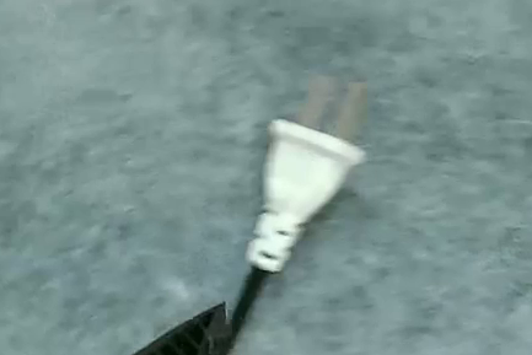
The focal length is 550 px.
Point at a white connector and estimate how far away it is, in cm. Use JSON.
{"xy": [310, 161], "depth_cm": 14.1}
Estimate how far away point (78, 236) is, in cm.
16.0
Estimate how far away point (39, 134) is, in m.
0.16
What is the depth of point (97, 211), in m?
0.16
